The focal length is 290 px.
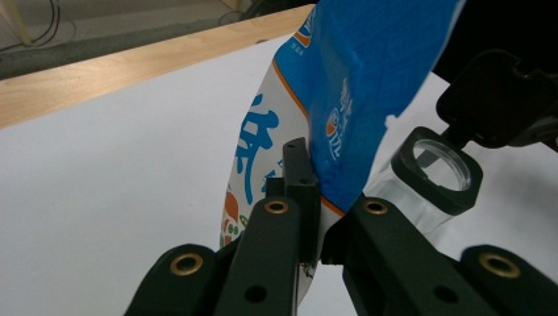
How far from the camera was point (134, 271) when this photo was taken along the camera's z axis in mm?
209

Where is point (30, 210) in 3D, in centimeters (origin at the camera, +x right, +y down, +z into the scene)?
(-18.9, 4.0, 21.6)

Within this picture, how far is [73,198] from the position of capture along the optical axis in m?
0.230

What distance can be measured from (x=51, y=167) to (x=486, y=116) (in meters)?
0.387

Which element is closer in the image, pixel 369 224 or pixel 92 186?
pixel 369 224

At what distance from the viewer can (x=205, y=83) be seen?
0.359 metres

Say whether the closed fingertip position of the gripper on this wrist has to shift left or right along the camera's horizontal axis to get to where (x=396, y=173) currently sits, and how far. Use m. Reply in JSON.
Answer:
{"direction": "right", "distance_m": 0.091}

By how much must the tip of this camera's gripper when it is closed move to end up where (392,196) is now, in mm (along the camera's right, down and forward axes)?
(96, 34, 154)

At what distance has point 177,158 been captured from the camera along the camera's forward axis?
0.916ft

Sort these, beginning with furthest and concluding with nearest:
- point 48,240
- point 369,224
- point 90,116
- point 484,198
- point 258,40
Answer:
1. point 258,40
2. point 484,198
3. point 90,116
4. point 48,240
5. point 369,224

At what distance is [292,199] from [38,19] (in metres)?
1.913

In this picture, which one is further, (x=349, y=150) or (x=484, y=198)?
(x=484, y=198)

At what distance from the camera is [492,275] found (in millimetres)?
55

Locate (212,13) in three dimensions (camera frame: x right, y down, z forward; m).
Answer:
(-0.439, -0.952, 1.875)

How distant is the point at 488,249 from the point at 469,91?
0.251 metres

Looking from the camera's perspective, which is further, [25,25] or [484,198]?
[25,25]

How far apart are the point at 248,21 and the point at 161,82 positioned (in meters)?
0.257

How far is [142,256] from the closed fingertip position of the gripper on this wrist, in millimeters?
172

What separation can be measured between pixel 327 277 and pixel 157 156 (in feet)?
0.633

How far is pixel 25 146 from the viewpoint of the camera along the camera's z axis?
0.247 meters

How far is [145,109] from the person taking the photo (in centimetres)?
30.8

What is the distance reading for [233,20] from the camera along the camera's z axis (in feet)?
6.199

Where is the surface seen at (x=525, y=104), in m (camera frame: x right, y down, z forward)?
(0.211, -0.046, 0.242)

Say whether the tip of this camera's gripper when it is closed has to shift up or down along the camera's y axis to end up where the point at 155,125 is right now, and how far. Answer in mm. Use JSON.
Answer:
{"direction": "up", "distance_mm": 36}

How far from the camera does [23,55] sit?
124.7 cm

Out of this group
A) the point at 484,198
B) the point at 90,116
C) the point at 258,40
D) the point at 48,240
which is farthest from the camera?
the point at 258,40

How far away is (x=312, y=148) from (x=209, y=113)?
252mm
